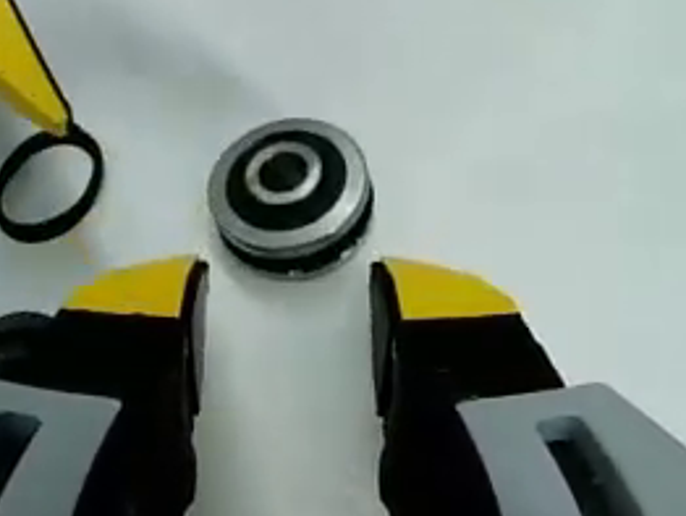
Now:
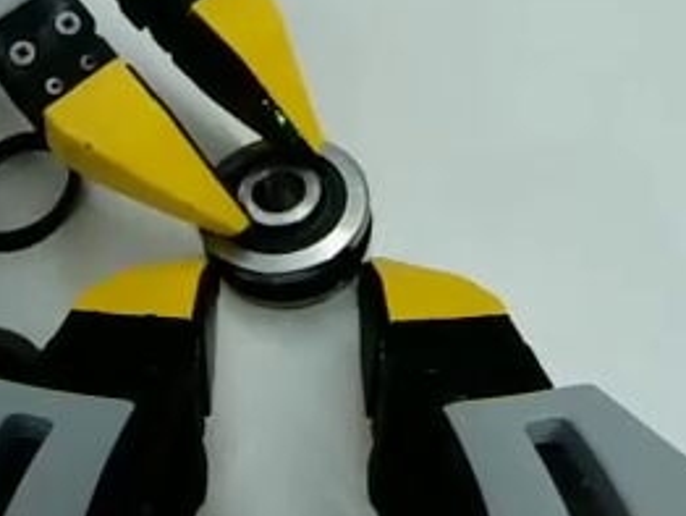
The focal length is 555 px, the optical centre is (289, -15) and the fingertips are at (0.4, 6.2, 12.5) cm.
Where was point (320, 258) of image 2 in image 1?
[323, 233]
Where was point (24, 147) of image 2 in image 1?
[51, 143]
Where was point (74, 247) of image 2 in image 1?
[100, 234]
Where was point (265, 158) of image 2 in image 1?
[271, 139]
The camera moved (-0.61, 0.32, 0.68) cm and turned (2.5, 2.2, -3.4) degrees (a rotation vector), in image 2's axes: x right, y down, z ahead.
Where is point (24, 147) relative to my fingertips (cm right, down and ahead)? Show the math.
In image 1: (51, 143)
Lens distortion: too large to triangulate
Depth by eye: about 16.8 cm
Right of the camera: about -9.0 cm
Down from the camera: about 5.5 cm
Offset = (right, down, depth) - fingertips = (-9.0, 5.5, 16.8) - (0.4, 6.2, 12.5) = (-9.4, -0.7, 4.3) cm
Between the fingers? no
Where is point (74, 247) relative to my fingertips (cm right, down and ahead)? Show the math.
In image 1: (100, 234)
Lens distortion: too large to triangulate
Depth by eye: about 13.5 cm
Right of the camera: about -6.0 cm
Down from the camera: about 7.3 cm
Offset = (right, down, depth) - fingertips = (-6.0, 7.3, 13.5) - (0.4, 6.2, 12.5) = (-6.4, 1.1, 1.0) cm
Between the fingers? no
